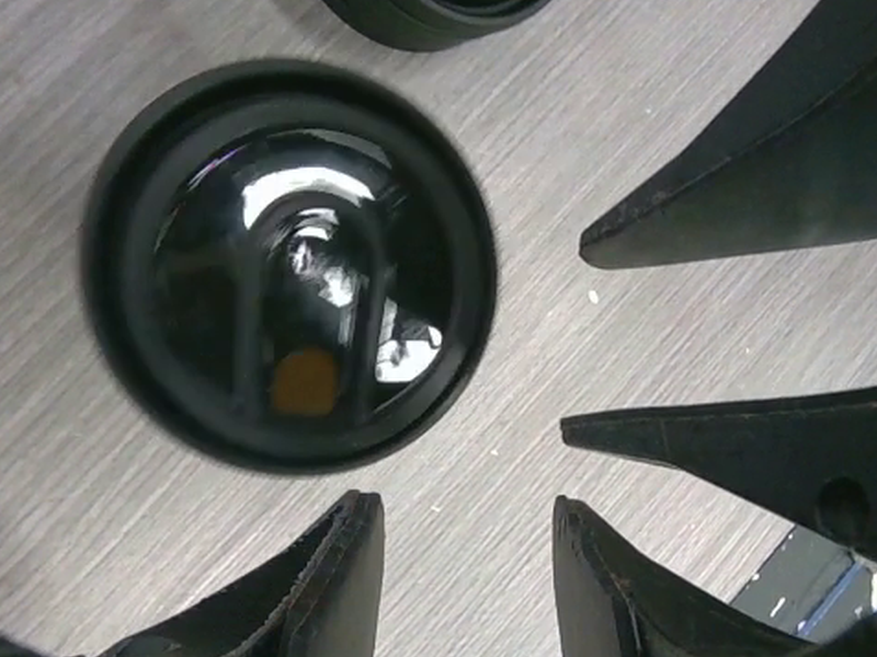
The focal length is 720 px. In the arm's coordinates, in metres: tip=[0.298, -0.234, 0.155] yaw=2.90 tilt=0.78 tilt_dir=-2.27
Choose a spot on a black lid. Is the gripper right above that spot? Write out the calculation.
Black lid: at (289, 253)
Spot straight below the gripper: (321, 399)
Offset right in the image ≈ -0.030 m
Offset up in the image ≈ 0.050 m
Image right, in the arm's axes = (cos(yaw), sin(yaw)) = (cos(2.90), sin(2.90)) = (-0.971, 0.239)
Image up, in the arm's axes = (-sin(yaw), cos(yaw)) = (-0.239, -0.971)
Move = offset right × image right + offset up × image up = -0.030 × (-0.971, 0.239) + 0.050 × (-0.239, -0.971) = (0.017, -0.056) m
Target = tip + move = (0.298, -0.234) + (0.017, -0.056) = (0.315, -0.290) m
Length of the move = √(0.017² + (-0.056)²) = 0.059 m
Lined up (within 0.02 m)? 0.059 ≥ 0.02, so no
